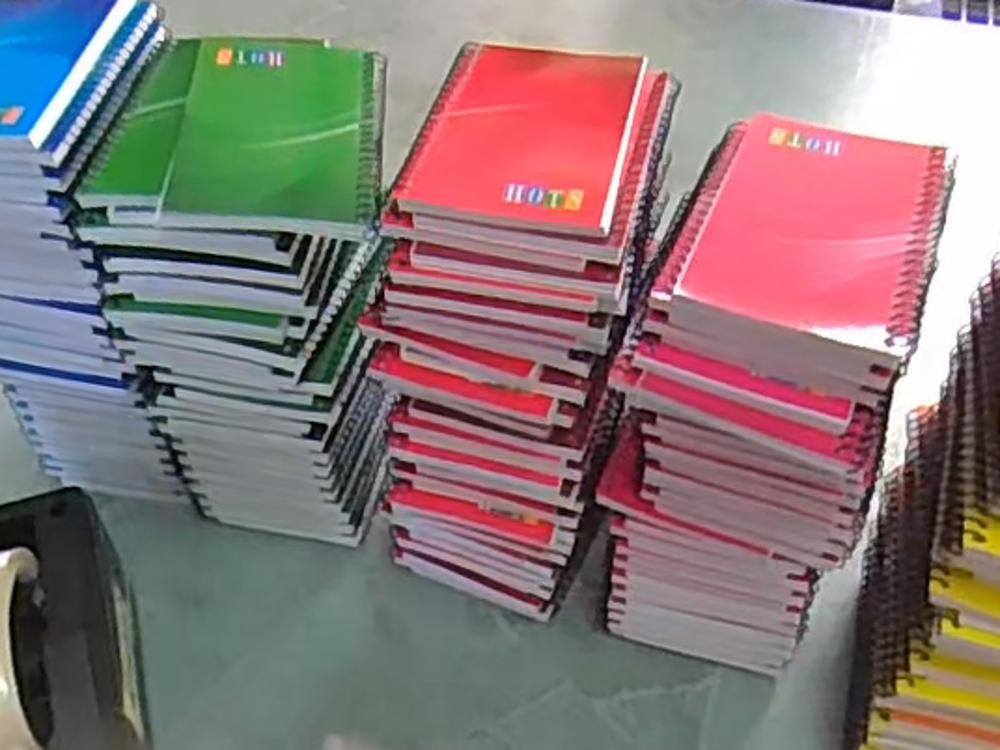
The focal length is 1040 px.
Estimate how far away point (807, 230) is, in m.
0.399
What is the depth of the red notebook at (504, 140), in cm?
43.3
